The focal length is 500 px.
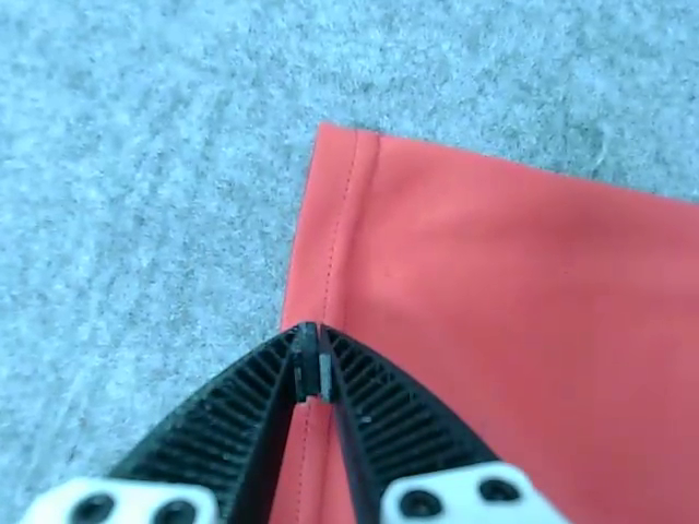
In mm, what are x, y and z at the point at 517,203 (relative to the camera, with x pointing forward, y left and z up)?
(146, -53, 15)

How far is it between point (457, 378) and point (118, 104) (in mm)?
128

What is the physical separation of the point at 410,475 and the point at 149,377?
0.091m

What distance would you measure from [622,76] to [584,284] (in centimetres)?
6.9

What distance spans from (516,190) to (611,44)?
6.1 cm

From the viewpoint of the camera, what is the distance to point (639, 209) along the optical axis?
14.8 cm

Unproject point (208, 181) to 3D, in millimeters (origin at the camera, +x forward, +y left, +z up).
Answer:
(148, 38, 22)

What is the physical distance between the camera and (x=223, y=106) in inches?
5.89

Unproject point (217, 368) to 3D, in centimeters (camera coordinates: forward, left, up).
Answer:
(14.5, 3.5, -3.3)

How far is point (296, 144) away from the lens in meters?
0.150

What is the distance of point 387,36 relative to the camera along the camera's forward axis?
15.5cm

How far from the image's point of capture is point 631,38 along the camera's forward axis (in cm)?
16.0

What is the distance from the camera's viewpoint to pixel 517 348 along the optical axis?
0.475 ft

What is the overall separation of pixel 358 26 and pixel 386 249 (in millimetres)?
70

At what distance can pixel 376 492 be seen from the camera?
0.077m

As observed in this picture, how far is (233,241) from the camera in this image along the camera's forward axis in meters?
0.148

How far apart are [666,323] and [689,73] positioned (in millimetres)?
82

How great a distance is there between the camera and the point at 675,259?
148 mm
